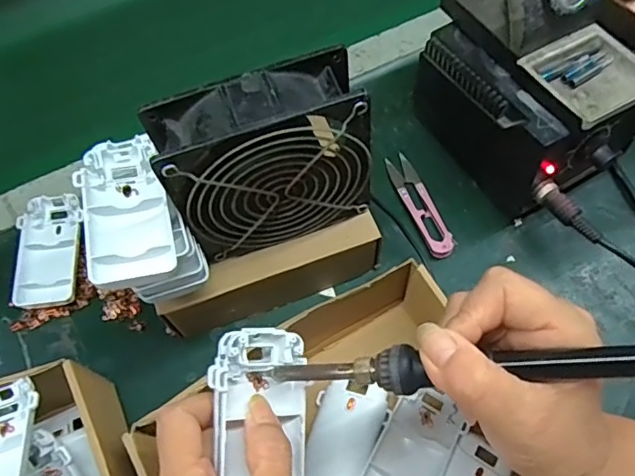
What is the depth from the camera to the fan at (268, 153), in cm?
33.1
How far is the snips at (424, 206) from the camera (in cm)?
44.4
